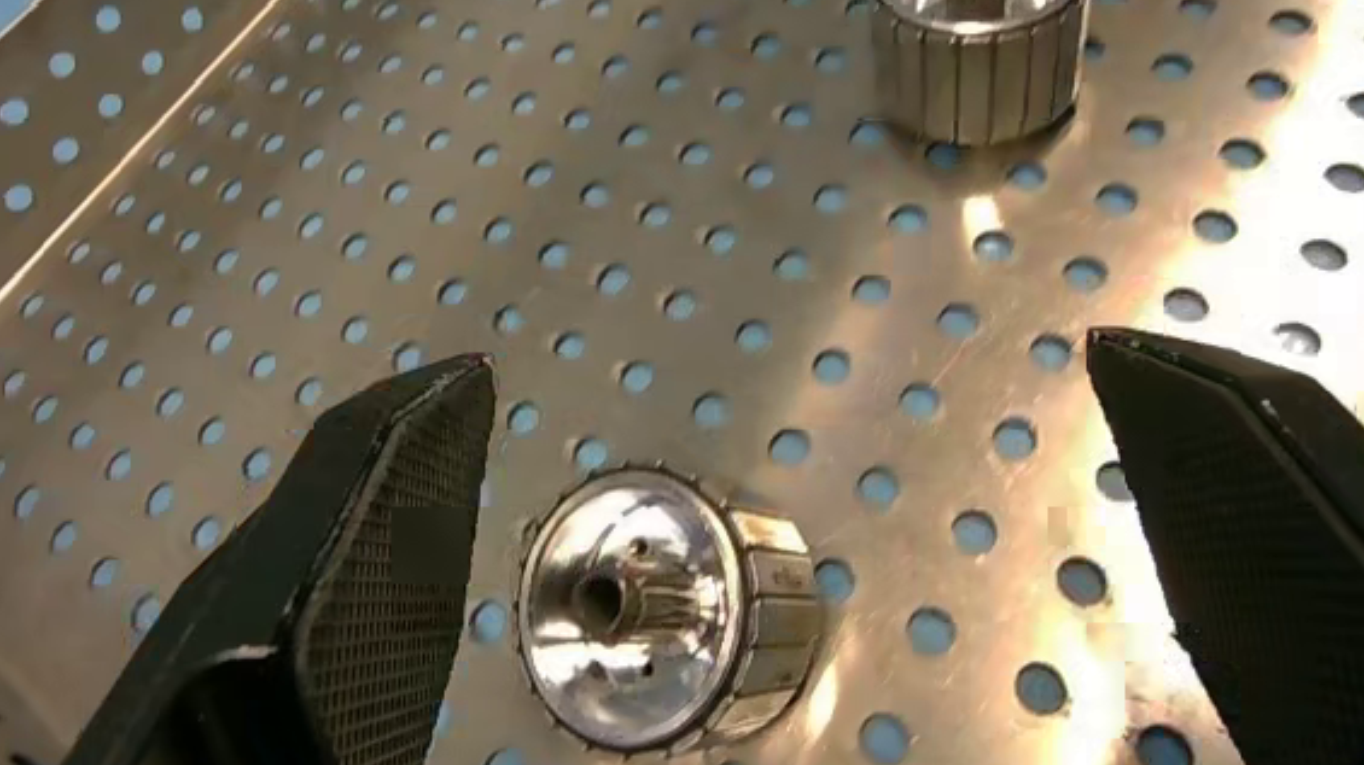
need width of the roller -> 4.5cm.
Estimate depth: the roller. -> 12.3cm.
